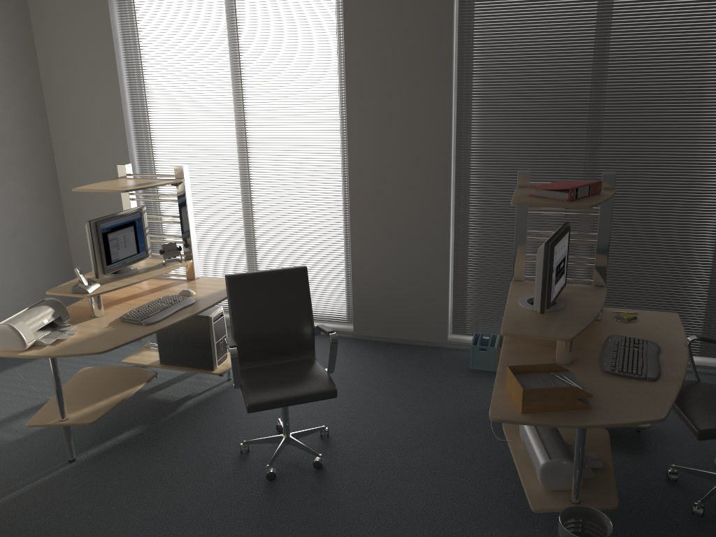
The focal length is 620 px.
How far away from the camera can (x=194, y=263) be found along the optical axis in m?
4.51

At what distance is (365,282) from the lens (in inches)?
200

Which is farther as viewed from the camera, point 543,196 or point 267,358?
point 267,358

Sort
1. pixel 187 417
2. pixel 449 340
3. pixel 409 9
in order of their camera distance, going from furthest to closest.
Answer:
pixel 449 340 > pixel 409 9 > pixel 187 417

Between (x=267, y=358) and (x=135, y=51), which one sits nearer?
(x=267, y=358)

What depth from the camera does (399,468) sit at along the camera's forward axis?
138 inches

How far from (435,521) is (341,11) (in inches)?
139

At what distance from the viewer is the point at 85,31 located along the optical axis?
516 cm

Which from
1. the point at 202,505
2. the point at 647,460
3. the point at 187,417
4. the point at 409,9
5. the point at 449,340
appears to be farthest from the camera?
the point at 449,340

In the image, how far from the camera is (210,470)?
354 centimetres

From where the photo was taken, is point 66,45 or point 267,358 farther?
point 66,45

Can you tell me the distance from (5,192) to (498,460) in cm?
441

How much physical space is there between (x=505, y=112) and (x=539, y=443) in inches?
97.3

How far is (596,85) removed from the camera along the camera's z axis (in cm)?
423

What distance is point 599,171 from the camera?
14.4 ft

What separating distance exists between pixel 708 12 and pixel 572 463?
3006 millimetres

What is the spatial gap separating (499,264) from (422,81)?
4.91ft

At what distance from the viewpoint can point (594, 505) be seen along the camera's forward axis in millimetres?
2753

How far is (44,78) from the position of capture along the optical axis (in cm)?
542

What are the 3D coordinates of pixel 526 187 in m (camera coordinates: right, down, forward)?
(0.99, -0.47, 3.64)

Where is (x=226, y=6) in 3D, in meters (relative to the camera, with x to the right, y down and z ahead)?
(-1.02, -2.03, 4.81)

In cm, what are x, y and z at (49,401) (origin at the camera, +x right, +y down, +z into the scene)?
(-189, 81, 379)

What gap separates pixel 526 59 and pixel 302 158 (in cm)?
185
